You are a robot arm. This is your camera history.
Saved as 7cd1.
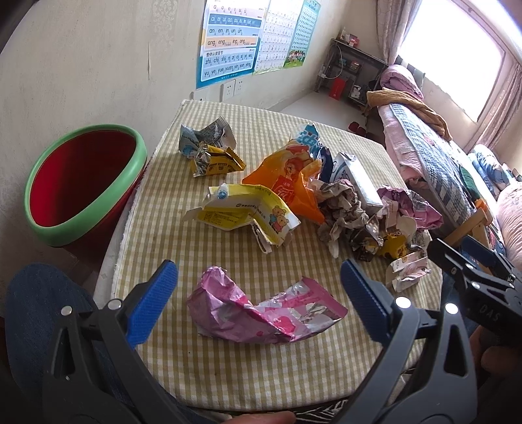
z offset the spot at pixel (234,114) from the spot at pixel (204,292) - 26.1 cm
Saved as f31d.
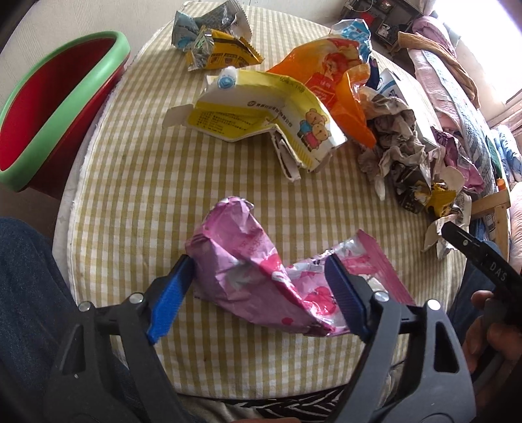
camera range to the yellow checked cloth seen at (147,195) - 12.7 cm
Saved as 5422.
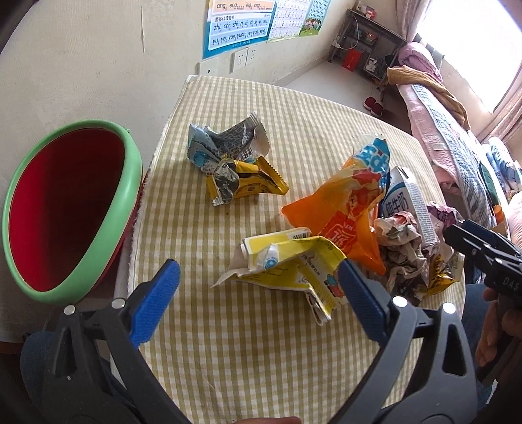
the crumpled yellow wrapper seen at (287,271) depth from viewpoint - 16.4 cm
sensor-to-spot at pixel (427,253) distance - 17.5 cm
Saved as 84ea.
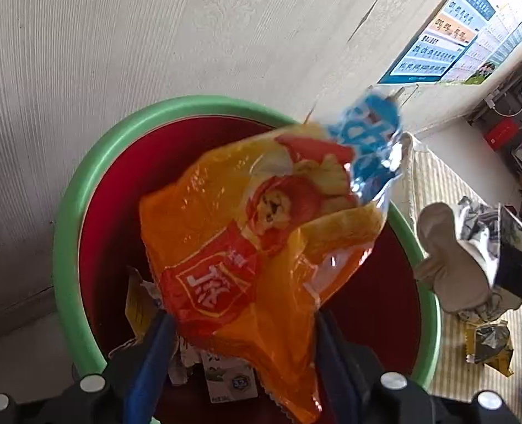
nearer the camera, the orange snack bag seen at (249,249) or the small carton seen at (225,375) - the orange snack bag
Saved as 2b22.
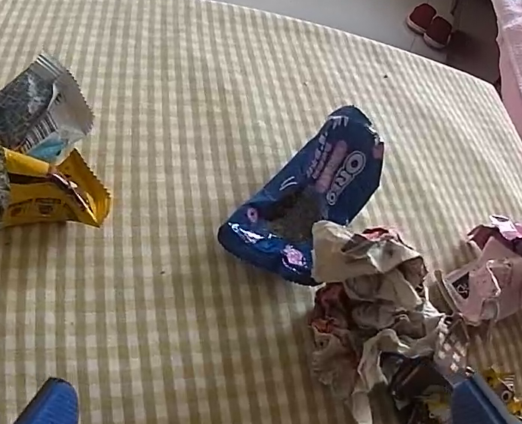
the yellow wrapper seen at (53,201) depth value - 21.9 cm
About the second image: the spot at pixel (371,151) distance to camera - 15.9 cm
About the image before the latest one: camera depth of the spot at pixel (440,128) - 162.1 cm
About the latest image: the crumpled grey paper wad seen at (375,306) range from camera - 22.2 cm
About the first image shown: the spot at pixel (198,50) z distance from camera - 49.0 cm
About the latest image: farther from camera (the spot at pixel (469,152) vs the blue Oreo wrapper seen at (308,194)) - the spot at pixel (469,152)
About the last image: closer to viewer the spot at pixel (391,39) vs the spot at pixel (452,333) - the spot at pixel (452,333)
